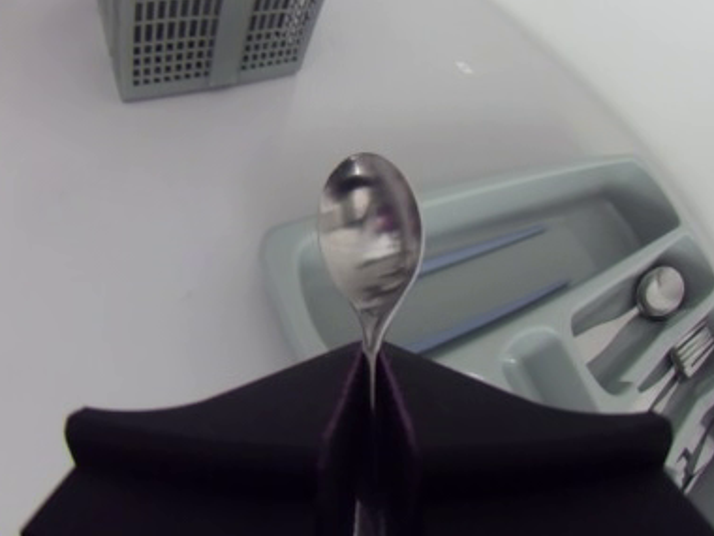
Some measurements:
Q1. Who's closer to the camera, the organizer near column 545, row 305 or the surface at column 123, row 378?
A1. surface at column 123, row 378

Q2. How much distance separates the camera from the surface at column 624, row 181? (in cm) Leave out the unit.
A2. 33.8

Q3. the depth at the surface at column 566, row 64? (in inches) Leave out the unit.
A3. 22.3

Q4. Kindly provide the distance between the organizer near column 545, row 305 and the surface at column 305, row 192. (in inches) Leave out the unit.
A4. 6.0

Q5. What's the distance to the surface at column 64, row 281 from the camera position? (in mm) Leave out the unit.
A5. 175

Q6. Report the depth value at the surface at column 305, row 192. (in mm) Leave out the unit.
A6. 253

